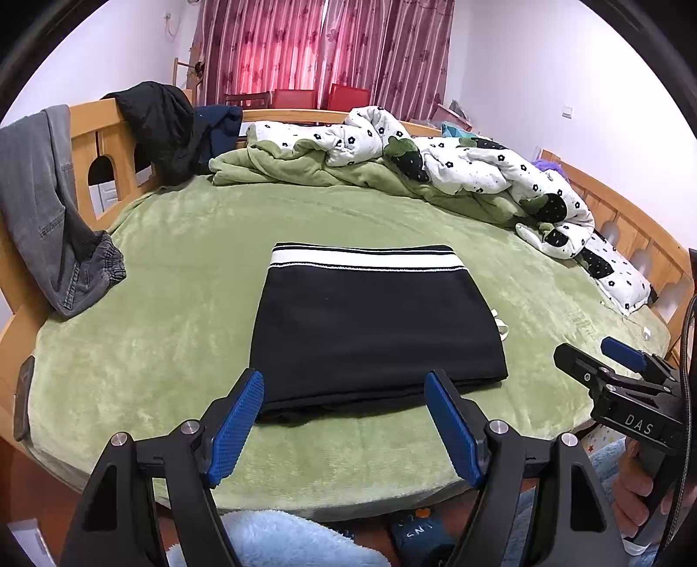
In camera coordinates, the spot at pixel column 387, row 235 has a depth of 0.619 m.
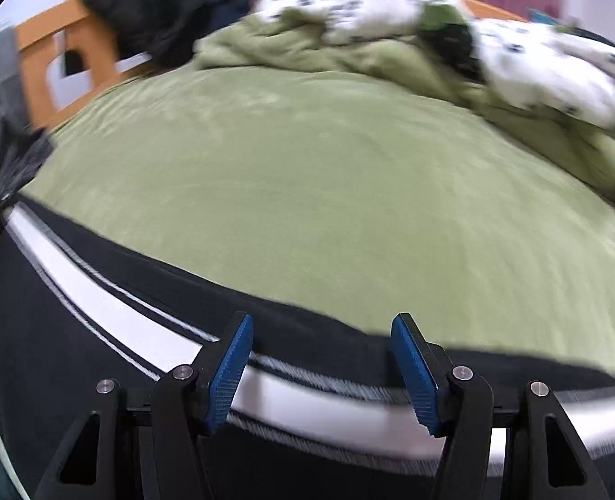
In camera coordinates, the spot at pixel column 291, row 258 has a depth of 0.224 m.
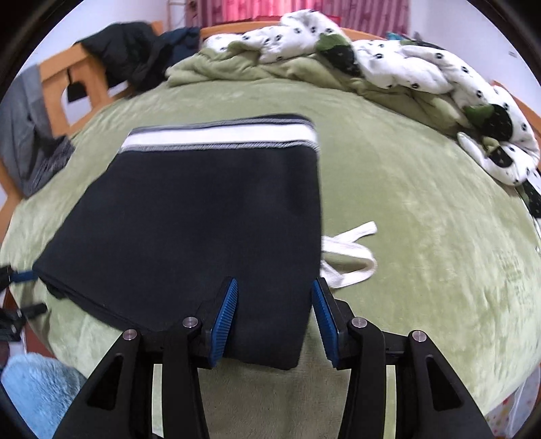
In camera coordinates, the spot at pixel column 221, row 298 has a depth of 0.092 m.
